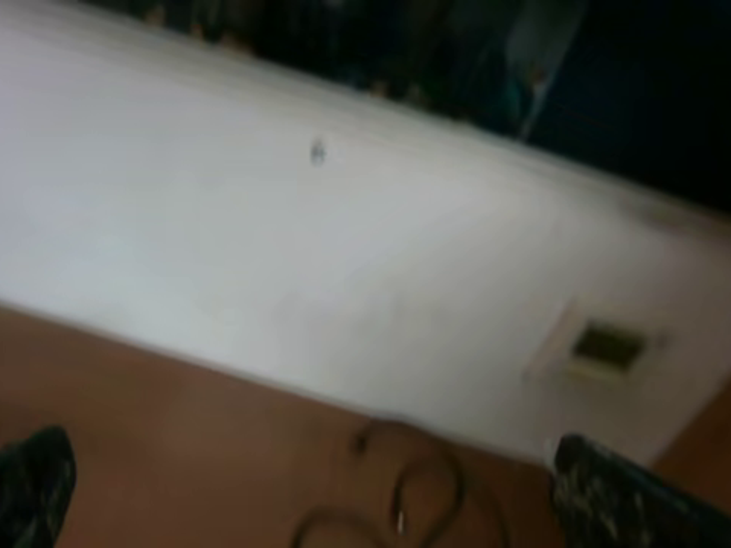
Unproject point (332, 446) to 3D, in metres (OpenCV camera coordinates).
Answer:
(-0.043, 0.220, 0.628)

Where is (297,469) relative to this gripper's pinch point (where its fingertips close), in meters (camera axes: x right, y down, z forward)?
(-0.071, 0.197, 0.485)

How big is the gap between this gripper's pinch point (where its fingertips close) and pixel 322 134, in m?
0.469

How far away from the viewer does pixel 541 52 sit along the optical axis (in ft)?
1.711

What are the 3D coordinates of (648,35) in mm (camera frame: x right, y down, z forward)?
(281, -239, 520)

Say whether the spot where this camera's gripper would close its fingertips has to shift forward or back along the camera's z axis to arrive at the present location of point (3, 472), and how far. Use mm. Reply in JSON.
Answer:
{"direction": "back", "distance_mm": 26}

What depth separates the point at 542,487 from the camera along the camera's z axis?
2.304 ft

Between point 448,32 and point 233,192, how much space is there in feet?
0.928

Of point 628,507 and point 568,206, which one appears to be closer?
point 628,507

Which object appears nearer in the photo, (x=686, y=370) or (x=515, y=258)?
(x=515, y=258)

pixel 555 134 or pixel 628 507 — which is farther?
pixel 555 134

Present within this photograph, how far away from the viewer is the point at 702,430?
26.94 inches

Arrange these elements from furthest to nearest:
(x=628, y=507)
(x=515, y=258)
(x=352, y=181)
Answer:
(x=515, y=258) > (x=352, y=181) > (x=628, y=507)

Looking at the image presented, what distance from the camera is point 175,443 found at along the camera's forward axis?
0.548m

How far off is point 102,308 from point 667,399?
2.499 ft

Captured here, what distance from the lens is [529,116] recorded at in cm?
54.7

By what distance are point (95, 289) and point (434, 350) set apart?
455 millimetres

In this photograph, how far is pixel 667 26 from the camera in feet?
1.697

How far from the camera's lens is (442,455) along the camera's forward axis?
0.686 meters

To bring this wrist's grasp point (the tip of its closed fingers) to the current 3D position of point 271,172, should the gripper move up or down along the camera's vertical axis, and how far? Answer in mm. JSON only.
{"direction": "up", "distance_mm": 148}

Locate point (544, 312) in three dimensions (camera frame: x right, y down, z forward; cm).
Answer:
(21.7, 4.7, 62.8)

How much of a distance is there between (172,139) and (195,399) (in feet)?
1.051

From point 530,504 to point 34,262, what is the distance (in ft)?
2.372

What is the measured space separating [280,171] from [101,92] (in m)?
0.210

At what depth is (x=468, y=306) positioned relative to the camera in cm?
62.6

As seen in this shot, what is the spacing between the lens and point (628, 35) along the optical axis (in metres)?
0.519

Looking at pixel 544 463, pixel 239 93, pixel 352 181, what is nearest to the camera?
pixel 239 93
